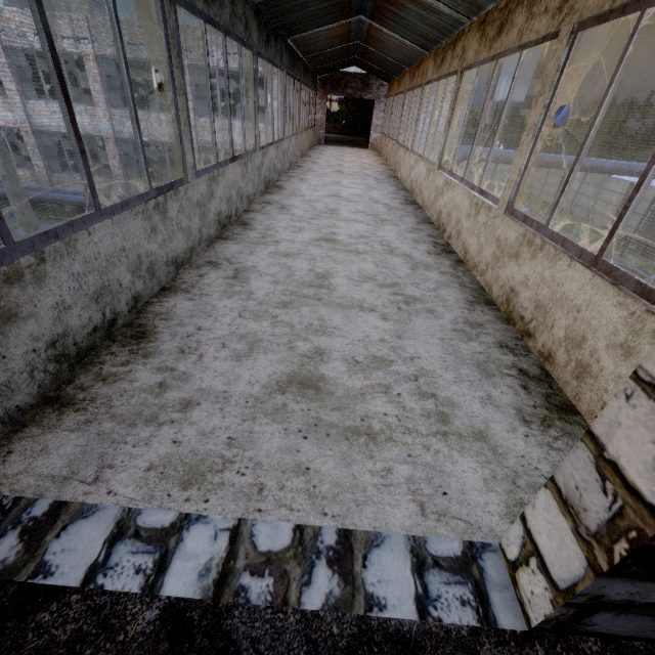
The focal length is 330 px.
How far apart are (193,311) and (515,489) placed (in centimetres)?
265

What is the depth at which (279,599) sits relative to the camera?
4.09 ft

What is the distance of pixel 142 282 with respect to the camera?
288 cm

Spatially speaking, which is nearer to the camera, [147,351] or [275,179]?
[147,351]

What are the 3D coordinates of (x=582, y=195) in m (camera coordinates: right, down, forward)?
(23.10, -11.90, 29.62)

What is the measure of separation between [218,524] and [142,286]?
2.21m

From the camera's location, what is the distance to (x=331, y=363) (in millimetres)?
2451

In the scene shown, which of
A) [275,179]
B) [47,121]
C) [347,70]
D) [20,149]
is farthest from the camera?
[20,149]

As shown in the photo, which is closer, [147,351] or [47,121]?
[147,351]

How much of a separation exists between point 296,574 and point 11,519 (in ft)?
4.06

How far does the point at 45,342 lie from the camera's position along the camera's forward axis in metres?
1.94

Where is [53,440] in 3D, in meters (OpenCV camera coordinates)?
(-1.45, 0.60, 1.74)

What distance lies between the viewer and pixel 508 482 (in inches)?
69.0

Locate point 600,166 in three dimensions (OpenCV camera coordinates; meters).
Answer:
(12.87, -7.61, 15.45)

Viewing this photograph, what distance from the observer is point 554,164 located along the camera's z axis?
15.5 meters

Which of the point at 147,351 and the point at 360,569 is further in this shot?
the point at 147,351

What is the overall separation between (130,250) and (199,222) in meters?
1.42

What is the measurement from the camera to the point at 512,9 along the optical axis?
382 cm

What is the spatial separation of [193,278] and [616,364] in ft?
11.6

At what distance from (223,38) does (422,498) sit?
216 inches

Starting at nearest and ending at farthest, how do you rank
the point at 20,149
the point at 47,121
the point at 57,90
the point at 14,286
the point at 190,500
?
the point at 190,500, the point at 14,286, the point at 57,90, the point at 47,121, the point at 20,149

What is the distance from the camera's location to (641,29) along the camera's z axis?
2.12 m

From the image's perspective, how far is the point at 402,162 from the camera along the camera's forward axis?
9.89m
